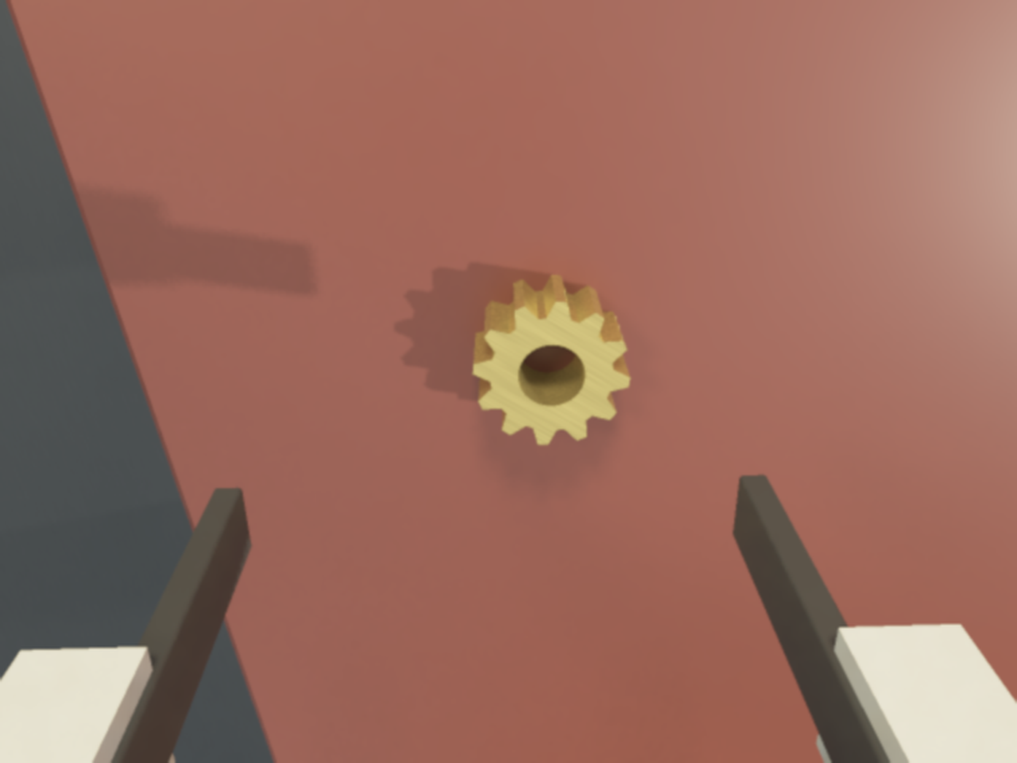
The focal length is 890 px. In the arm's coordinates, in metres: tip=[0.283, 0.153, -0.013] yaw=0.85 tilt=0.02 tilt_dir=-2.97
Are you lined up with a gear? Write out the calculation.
Gear: pixel (556, 388)
Where the gripper would land: (494, 356)
Error right in the image ≈ 0.015 m
Error up in the image ≈ -0.012 m
Image right, in the arm's axes = (cos(yaw), sin(yaw)) = (cos(0.85), sin(0.85)) = (0.660, 0.751)
Image up, in the arm's axes = (-sin(yaw), cos(yaw)) = (-0.751, 0.660)
Move = error right · image right + error up · image up = 0.015 · (0.660, 0.751) + (-0.012) · (-0.751, 0.660) = (0.019, 0.003) m
New position = tip + move = (0.283, 0.153) + (0.019, 0.003) = (0.302, 0.156) m
Length of the move = √(0.019² + 0.003²) = 0.019 m
Lined up (within 0.02 m)? 0.019 < 0.02, so yes
